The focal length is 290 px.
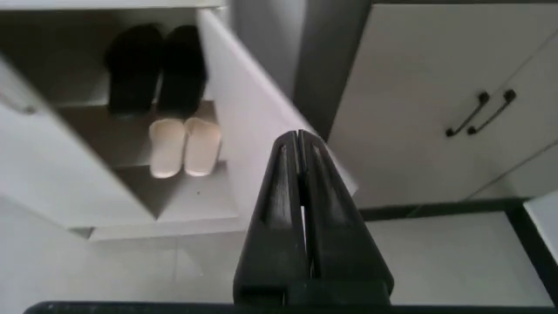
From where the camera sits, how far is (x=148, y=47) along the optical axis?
51.4 centimetres

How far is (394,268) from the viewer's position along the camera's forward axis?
0.91 meters

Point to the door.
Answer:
[253, 122]

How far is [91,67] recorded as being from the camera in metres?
0.53
